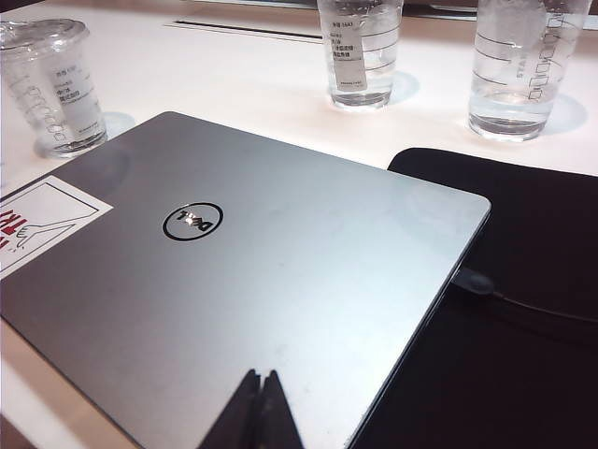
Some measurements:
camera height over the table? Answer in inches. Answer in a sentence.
The camera is at 7.6 inches.
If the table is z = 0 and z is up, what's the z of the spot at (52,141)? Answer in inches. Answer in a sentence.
Its height is 0.8 inches.
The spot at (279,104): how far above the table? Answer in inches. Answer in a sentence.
Its height is 0.0 inches.
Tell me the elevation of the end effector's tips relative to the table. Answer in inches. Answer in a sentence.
The drop is 4.1 inches.
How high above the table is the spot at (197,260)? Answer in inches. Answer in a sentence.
Its height is 0.7 inches.
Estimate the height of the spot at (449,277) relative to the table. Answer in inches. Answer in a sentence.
Its height is 0.7 inches.
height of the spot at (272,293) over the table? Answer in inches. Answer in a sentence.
Its height is 0.7 inches.
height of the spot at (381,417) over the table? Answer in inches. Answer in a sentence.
It's 0.0 inches up.
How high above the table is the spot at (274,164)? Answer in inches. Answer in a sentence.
Its height is 0.8 inches.
